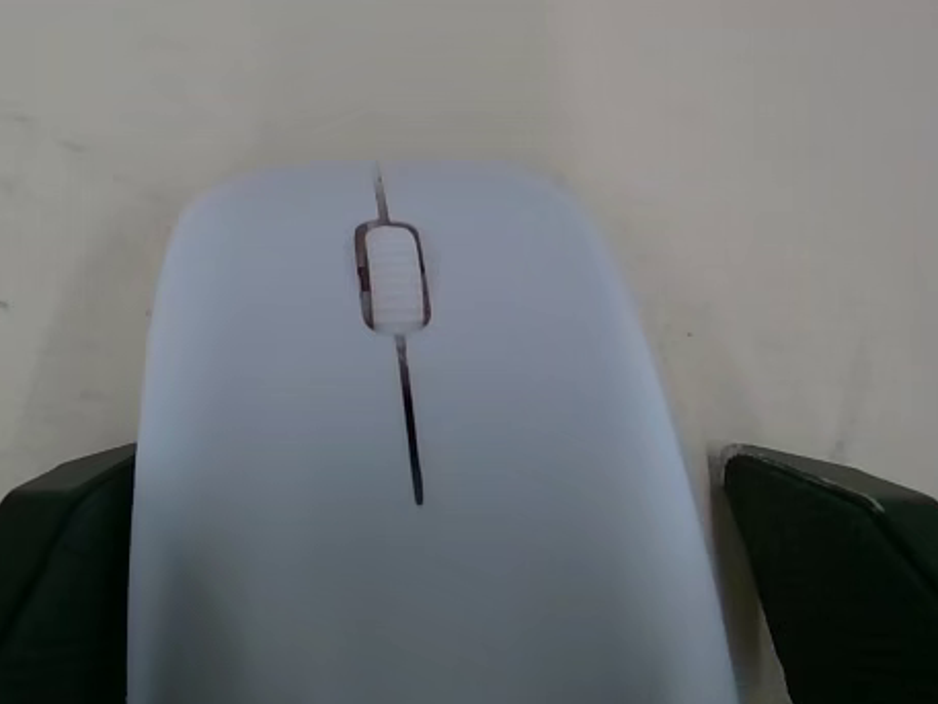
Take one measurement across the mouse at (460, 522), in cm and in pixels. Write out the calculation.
Actual size ≈ 5.6 cm
Endpoints: (134, 522), (698, 522)
Size in the image = 698 − 134 = 564 px
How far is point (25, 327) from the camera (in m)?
0.111
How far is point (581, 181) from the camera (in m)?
0.121
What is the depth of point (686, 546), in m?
0.079
